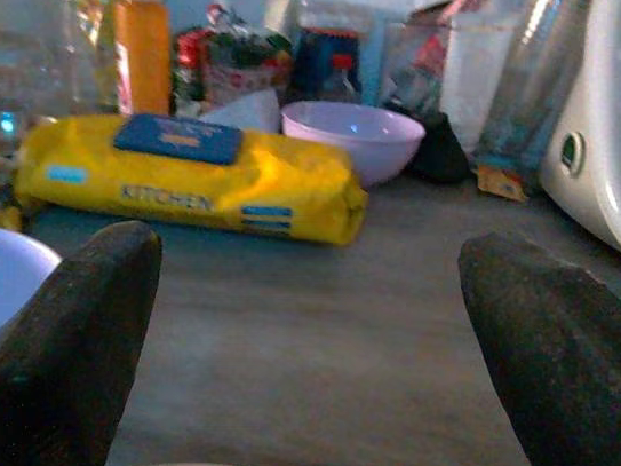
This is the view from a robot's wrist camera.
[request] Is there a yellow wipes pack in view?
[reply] yes
